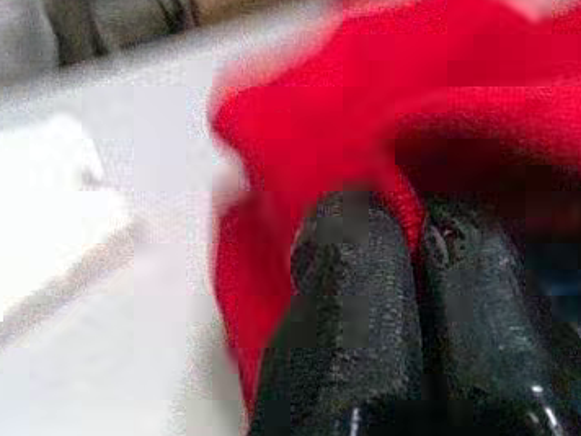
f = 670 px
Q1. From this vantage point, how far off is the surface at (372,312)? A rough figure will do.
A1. Approximately 0.06 m.

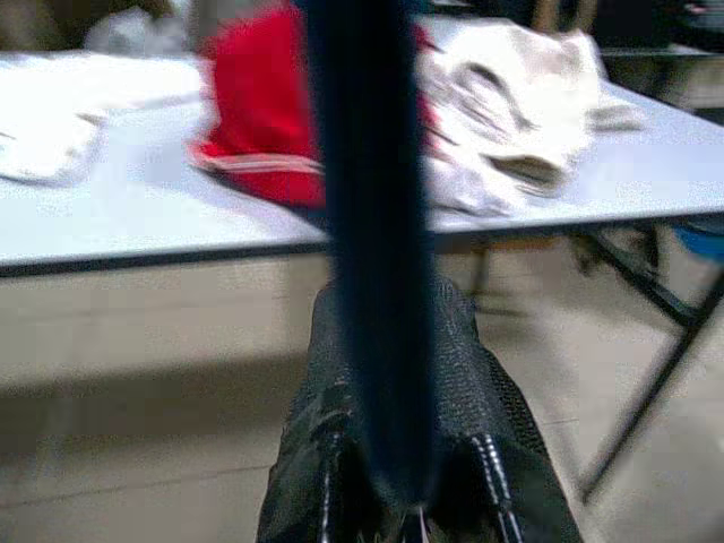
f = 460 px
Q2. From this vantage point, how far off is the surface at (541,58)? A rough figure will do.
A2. Approximately 0.56 m.

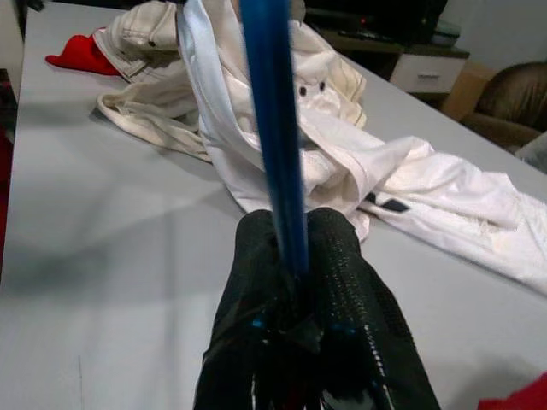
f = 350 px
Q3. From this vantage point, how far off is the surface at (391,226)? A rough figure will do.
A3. Approximately 0.35 m.

